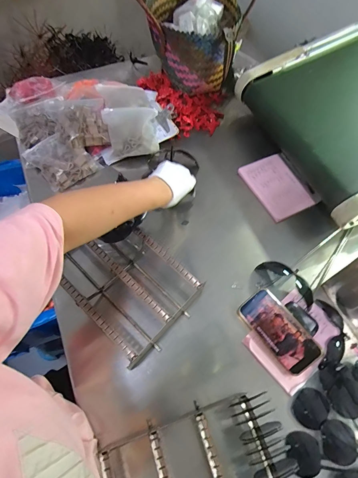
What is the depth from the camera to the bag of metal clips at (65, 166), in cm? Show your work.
Edge pixels: (22, 153), (98, 168)
True size parallel to the image plane ~ 20.1 cm
Size in the image = sqrt((98 - 22)**2 + (168 - 153)**2) = 77 px
Focal length ~ 290 px
Depth = focal length * true size / size in the image = 290 * 20.1 / 77 = 75.7 cm
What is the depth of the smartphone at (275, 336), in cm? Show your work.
Edge pixels: (251, 297), (309, 365)
True size parallel to the image plane ~ 17.3 cm
Size in the image = sqrt((309 - 251)**2 + (365 - 297)**2) = 89 px
Depth = focal length * true size / size in the image = 290 * 17.3 / 89 = 56.4 cm
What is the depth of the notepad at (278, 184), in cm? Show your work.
Edge pixels: (257, 160), (298, 212)
True size parallel to the image plane ~ 17.2 cm
Size in the image = sqrt((298 - 257)**2 + (212 - 160)**2) = 66 px
Depth = focal length * true size / size in the image = 290 * 17.2 / 66 = 75.6 cm
